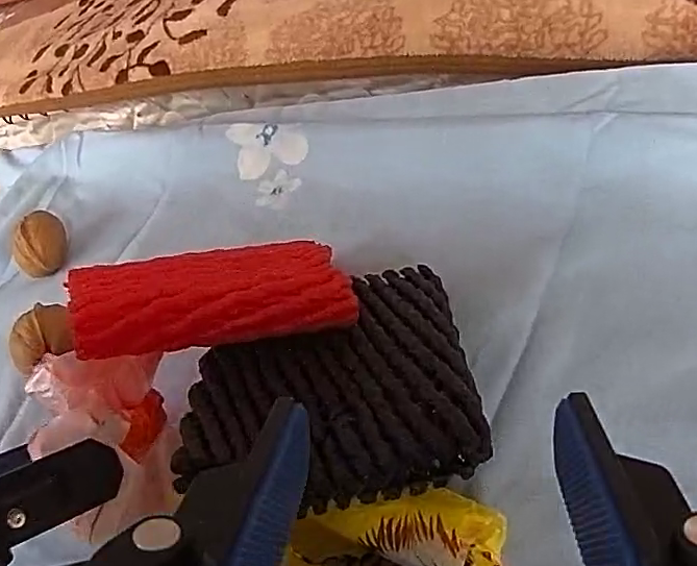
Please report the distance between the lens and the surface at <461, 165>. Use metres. 0.248m
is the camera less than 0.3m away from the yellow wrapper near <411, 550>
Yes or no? yes
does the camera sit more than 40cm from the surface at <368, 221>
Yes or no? no
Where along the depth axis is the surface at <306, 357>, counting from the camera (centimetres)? 19.1cm
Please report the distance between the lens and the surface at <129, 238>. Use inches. 12.3in
